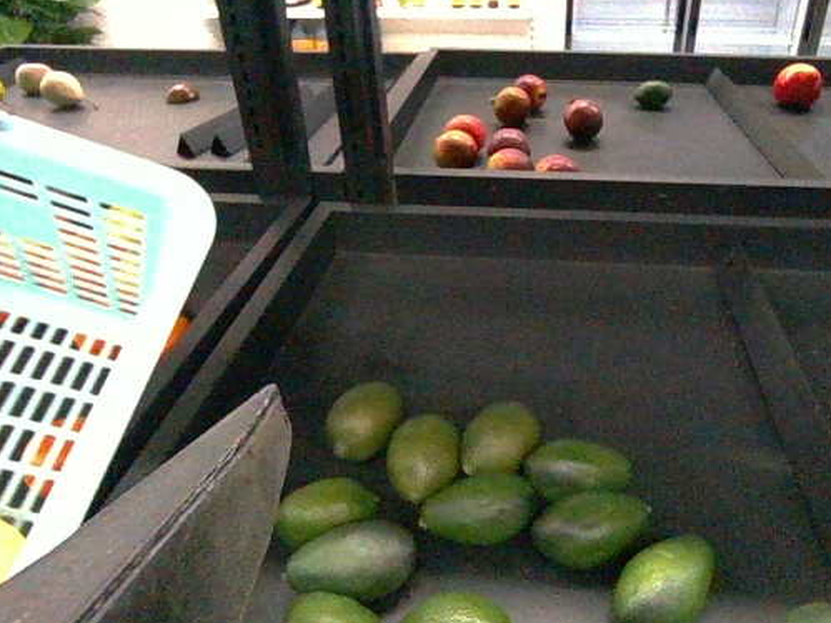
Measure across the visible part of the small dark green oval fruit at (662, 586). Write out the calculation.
Actual size ≈ 6.2 cm
Endpoints: (620, 576), (706, 597)
Apparent size = √((706 - 620)² + (597 - 576)²) = 89 px
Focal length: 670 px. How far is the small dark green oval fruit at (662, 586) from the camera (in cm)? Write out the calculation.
Depth = focal length × actual size / apparent size = 670 × 6.2 / 89 = 46.7 cm
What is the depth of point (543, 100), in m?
1.440
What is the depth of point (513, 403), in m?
0.640
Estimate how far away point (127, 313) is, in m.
0.460
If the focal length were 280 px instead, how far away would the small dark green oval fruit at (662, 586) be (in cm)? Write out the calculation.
Depth = focal length × actual size / apparent size = 280 × 6.2 / 89 = 19.5 cm
